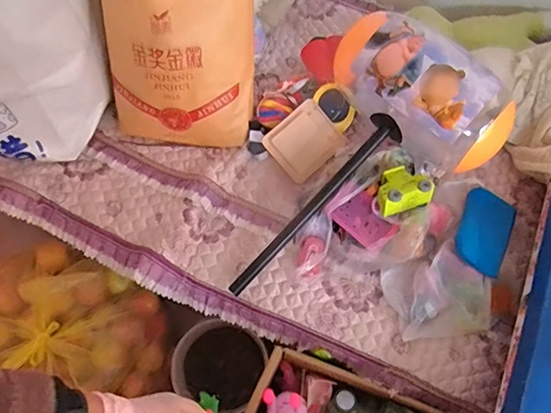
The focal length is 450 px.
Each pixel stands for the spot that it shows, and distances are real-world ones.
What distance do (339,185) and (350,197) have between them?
0.031 meters

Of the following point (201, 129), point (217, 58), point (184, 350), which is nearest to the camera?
point (217, 58)

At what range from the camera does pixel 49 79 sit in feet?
2.642

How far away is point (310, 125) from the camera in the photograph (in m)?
0.930

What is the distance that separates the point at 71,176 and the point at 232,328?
51.2 cm

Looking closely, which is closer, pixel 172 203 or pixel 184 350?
pixel 172 203

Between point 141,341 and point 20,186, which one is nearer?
point 20,186

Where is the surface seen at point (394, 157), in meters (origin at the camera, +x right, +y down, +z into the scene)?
(0.233, -0.096, 0.869)

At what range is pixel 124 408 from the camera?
1.493ft

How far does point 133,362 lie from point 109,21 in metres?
0.710

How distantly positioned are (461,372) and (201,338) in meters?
0.597

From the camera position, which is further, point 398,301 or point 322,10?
point 322,10

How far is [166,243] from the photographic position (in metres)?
0.854

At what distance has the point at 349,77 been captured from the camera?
91.9 cm

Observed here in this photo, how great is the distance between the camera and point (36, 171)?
900 millimetres

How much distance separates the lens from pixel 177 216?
0.881 metres

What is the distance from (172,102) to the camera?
87.0 centimetres

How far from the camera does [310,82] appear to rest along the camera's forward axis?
0.972m

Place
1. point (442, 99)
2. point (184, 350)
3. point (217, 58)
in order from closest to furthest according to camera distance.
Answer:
point (442, 99), point (217, 58), point (184, 350)

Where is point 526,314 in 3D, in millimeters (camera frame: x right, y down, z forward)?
(418, 180, 731)

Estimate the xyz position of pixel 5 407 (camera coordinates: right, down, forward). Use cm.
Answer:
(-21.3, 15.9, 36.1)

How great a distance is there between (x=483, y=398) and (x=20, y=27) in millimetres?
990

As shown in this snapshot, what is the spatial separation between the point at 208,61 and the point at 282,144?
22.2cm
